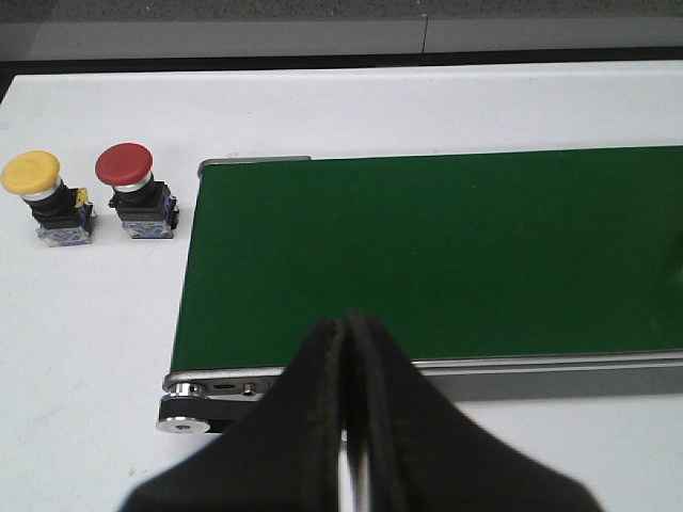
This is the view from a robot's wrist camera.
1. Right or left: which direction should I push the yellow button at pixel x=29, y=173 to close its gap with the photo's centre line?
(a) right
(b) left
a
2. Starting from the centre of the picture, which direction leads away from the yellow button at pixel x=29, y=173, left or right?
(a) left
(b) right
b
